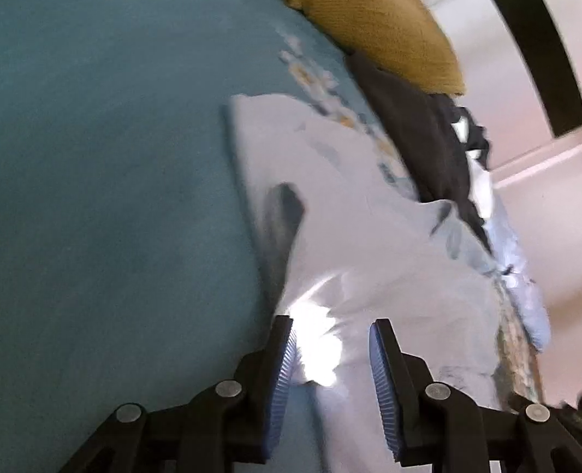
Please determine whether point <476, 7> is closer to the camera than point <104, 265>.
(1) Yes (2) No
Answer: 2
camera to point <560, 211> longer than camera to point <329, 314>?
(1) No (2) Yes
Answer: 2
How far is point <432, 80> from me, looking through this camera?
(1) 0.23 m (2) 1.52 m (3) 0.44 m (4) 0.81 m
Answer: 3
What depth would a depth sensor at the camera report for point <217, 66>?
(1) 0.18 m (2) 0.11 m
Answer: 1
Along the viewing direction, how far away is point <150, 455>?
(1) 0.06 m (2) 0.03 m
Answer: 1
